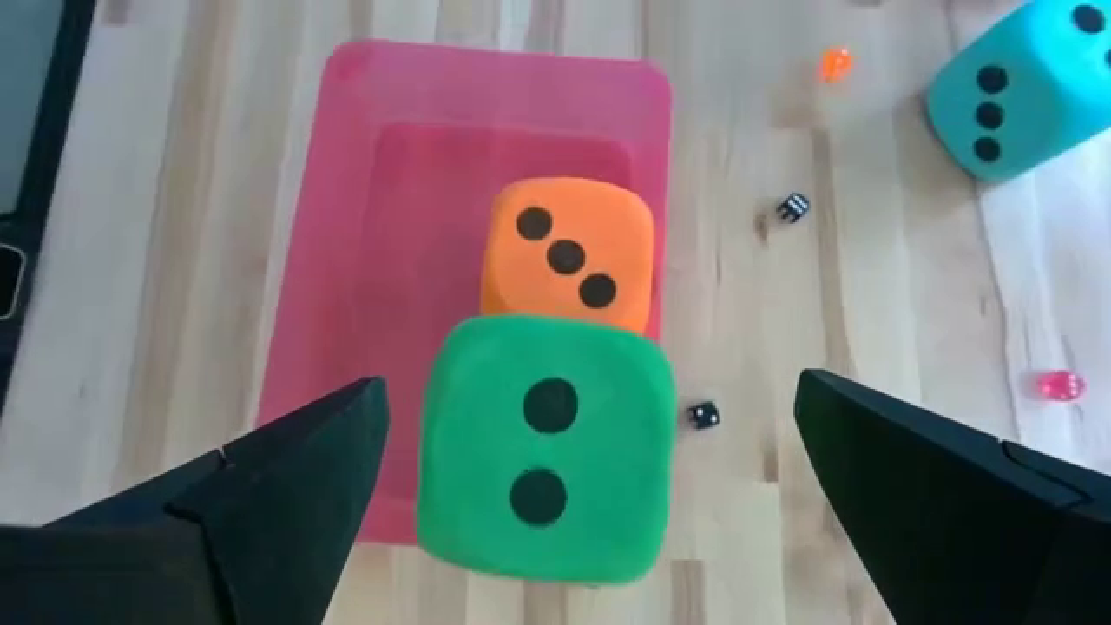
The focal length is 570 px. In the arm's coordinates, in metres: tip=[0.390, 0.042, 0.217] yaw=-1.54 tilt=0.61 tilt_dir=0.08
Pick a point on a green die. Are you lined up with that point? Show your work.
Green die: pixel (542, 447)
Going straight down, the gripper lands at: (594, 422)
Offset right in the image ≈ -0.016 m
Offset up in the image ≈ -0.007 m
Image right, in the arm's axes = (cos(yaw), sin(yaw)) = (cos(-1.54), sin(-1.54)) = (0.031, -1.000)
Image up, in the arm's axes = (-sin(yaw), cos(yaw)) = (1.000, 0.031)
Move = offset right × image right + offset up × image up = -0.016 × (0.031, -1.000) + (-0.007) × (1.000, 0.031) = (-0.007, 0.016) m
Target = tip + move = (0.390, 0.042) + (-0.007, 0.016) = (0.383, 0.058) m
Length of the move = √((-0.007)² + 0.016²) = 0.017 m
Lined up (within 0.02 m)? 0.017 < 0.02, so yes
